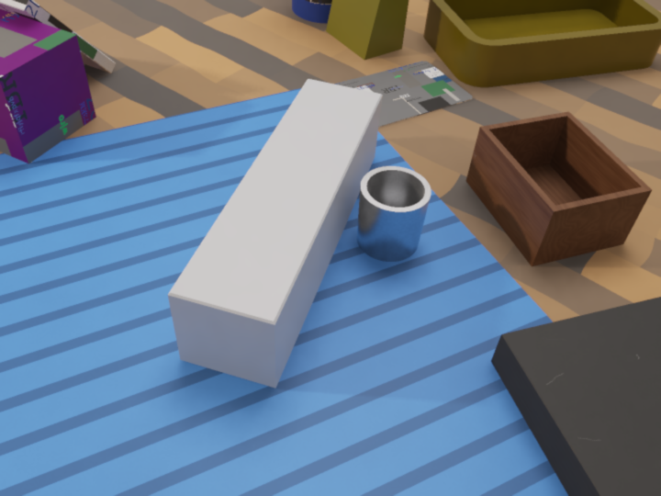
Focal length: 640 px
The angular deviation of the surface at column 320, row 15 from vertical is 0 degrees.
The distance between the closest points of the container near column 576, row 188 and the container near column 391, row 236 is 4 cm.
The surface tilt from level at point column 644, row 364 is 0 degrees.
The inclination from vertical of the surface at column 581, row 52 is 0 degrees.
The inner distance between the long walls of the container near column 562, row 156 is 5 cm.
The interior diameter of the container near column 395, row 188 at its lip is 3 cm.
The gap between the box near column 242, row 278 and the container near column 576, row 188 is 5 cm.
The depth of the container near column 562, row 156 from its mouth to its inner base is 3 cm.
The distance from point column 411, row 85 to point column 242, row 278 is 24 cm.
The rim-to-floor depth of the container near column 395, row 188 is 3 cm.
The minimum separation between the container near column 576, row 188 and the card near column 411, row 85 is 6 cm.
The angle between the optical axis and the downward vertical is 45 degrees.
